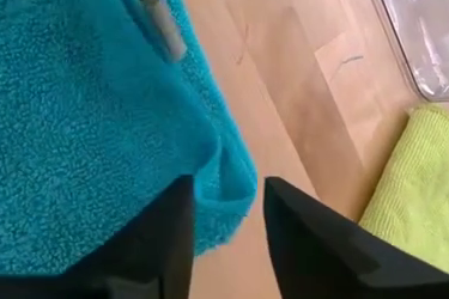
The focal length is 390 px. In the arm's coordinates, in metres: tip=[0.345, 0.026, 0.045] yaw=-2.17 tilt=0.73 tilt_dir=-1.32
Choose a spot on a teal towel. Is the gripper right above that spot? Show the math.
Teal towel: at (12, 120)
Going straight down, the gripper lands at: (164, 191)
Gap right in the picture ≈ -0.055 m
Gap up in the picture ≈ 0.022 m
Picture right, in the arm's axes = (cos(yaw), sin(yaw)) = (cos(-2.17), sin(-2.17)) = (-0.564, -0.826)
Picture up, in the arm's axes = (-sin(yaw), cos(yaw)) = (0.826, -0.564)
Move = gap right × picture right + gap up × picture up = -0.055 × (-0.564, -0.826) + 0.022 × (0.826, -0.564) = (0.049, 0.033) m
Goal = tip + move = (0.345, 0.026) + (0.049, 0.033) = (0.394, 0.059) m
Length of the move = √(0.049² + 0.033²) = 0.059 m
Lined up (within 0.02 m)? 0.059 ≥ 0.02, so no
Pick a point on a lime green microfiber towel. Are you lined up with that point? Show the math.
Lime green microfiber towel: at (422, 215)
Going straight down, the gripper lands at: (164, 191)
Gap right in the picture ≈ 0.182 m
Gap up in the picture ≈ -0.015 m
Picture right, in the arm's axes = (cos(yaw), sin(yaw)) = (cos(-2.17), sin(-2.17)) = (-0.564, -0.826)
Picture up, in the arm's axes = (-sin(yaw), cos(yaw)) = (0.826, -0.564)
Move = gap right × picture right + gap up × picture up = 0.182 × (-0.564, -0.826) + (-0.015) × (0.826, -0.564) = (-0.115, -0.142) m
Goal = tip + move = (0.345, 0.026) + (-0.115, -0.142) = (0.230, -0.116) m
Length of the move = √((-0.115)² + (-0.142)²) = 0.183 m
Lined up (within 0.02 m)? 0.183 ≥ 0.02, so no
